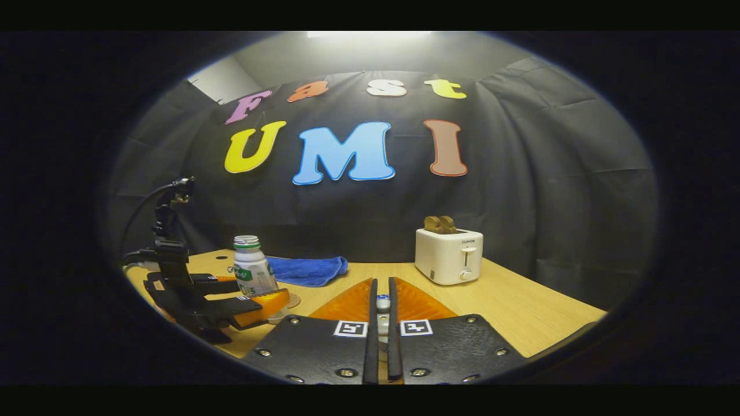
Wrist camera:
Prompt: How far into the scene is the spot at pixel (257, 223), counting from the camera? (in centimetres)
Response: 58.4

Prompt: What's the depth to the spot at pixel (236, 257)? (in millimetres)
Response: 181

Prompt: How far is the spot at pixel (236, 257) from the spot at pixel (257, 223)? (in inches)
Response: 19.0

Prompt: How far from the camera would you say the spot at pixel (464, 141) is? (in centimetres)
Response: 52.2

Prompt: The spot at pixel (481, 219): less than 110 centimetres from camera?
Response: Yes.

